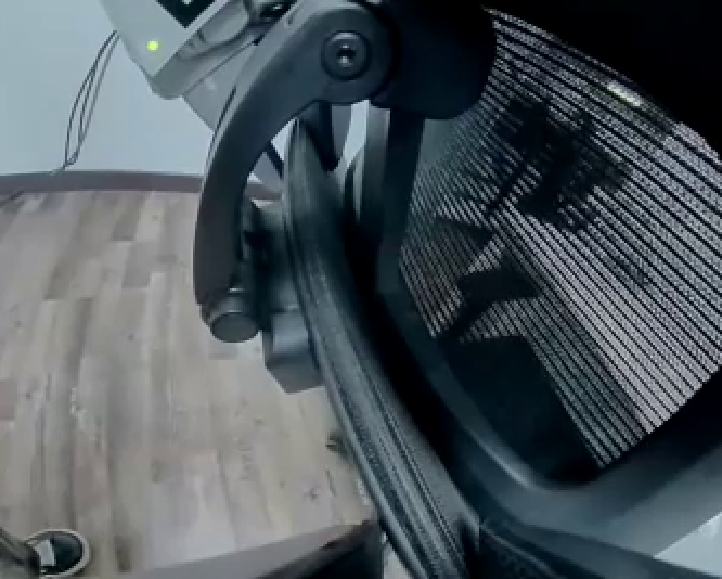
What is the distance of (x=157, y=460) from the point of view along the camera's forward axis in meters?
0.760

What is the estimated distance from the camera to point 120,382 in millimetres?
877

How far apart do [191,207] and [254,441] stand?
46.83 inches

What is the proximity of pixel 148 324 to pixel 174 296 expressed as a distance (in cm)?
15.2

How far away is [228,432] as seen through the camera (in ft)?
2.905

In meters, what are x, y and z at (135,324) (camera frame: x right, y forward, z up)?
(-0.759, 1.031, -0.087)

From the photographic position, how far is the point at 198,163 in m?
1.632

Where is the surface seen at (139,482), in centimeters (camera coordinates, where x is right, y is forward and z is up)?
(-60.0, 70.4, -46.2)

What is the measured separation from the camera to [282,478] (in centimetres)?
83.8

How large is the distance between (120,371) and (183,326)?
255 millimetres

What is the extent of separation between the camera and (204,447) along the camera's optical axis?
32.69 inches

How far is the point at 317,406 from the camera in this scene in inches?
41.14

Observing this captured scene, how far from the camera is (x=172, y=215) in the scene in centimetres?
147.8

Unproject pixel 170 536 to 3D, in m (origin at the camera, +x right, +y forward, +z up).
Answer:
(-0.506, 0.634, -0.573)

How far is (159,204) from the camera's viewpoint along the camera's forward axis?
1.497 metres
